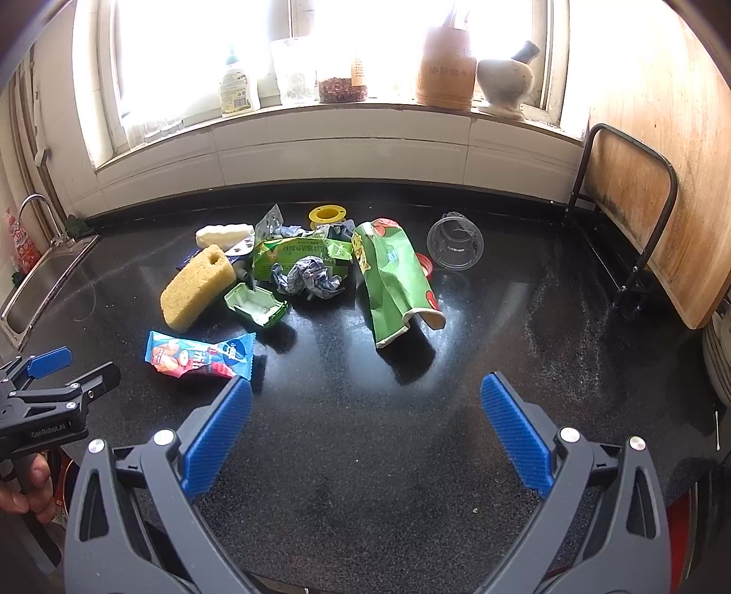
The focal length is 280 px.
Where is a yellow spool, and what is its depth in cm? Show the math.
Pixel: (331, 213)
Edge pixels: (309, 220), (345, 209)
Apparent size = √((345 − 309)² + (220 − 209)²) = 38 px
Real size ≈ 5.8 cm
Distance = focal length × real size / apparent size = 280 × 5.8 / 38 = 42.7 cm
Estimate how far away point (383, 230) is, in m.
0.290
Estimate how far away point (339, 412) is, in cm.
22.3
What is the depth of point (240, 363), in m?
0.239
